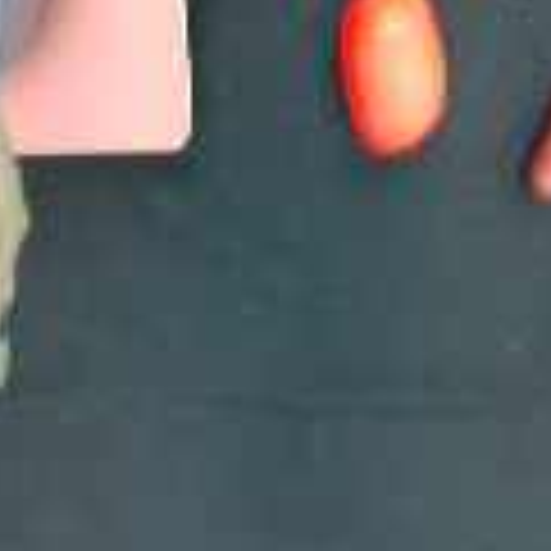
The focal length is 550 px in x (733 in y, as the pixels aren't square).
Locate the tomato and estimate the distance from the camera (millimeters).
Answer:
(393, 66), 270 millimeters

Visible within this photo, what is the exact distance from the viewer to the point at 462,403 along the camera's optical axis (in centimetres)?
36.3

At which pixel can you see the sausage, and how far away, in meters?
(548, 161), 0.307 meters

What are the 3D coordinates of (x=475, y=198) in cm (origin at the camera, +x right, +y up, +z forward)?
(11.7, 3.4, 32.7)

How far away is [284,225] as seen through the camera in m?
0.330

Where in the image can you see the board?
(102, 66)

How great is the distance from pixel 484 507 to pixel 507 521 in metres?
0.020

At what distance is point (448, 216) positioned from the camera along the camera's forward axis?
13.02 inches

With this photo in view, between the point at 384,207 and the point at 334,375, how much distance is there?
8.7cm

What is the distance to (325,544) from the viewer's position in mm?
384

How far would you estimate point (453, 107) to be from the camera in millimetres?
312

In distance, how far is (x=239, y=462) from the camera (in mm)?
365

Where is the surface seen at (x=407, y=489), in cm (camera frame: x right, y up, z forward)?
(8.9, -10.8, 37.5)

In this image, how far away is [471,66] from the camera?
0.307 metres

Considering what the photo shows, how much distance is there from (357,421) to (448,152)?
0.459ft

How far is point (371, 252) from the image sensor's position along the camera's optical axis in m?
0.336

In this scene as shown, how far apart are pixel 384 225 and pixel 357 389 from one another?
83mm
